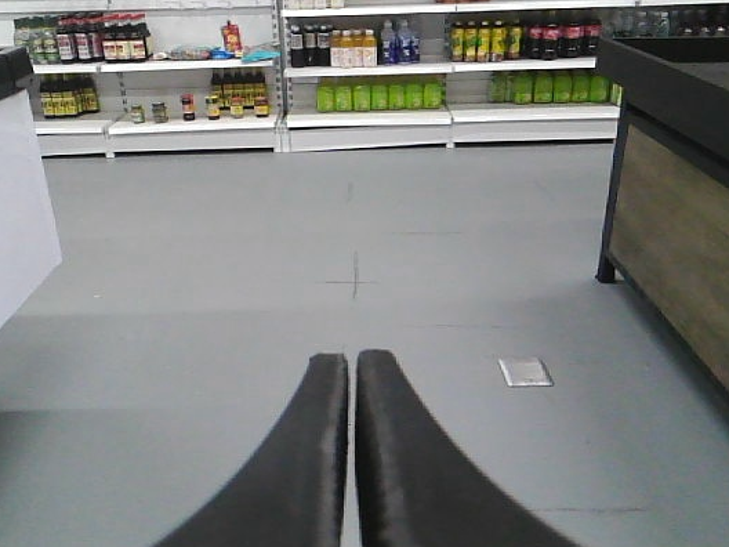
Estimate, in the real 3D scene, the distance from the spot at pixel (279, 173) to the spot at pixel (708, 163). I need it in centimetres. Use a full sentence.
The spot at pixel (279, 173) and the spot at pixel (708, 163) sit about 215.8 centimetres from each other.
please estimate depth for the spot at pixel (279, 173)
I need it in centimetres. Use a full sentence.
The z-distance from the camera to the spot at pixel (279, 173) is 328.4 centimetres.
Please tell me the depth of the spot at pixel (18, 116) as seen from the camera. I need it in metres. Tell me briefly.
The depth of the spot at pixel (18, 116) is 1.423 metres.
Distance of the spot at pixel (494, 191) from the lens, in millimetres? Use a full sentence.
The camera is separated from the spot at pixel (494, 191) by 2971 millimetres.
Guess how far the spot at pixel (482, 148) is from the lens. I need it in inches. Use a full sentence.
The spot at pixel (482, 148) is at a depth of 140.8 inches.
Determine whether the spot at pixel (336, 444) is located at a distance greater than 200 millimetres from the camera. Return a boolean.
False
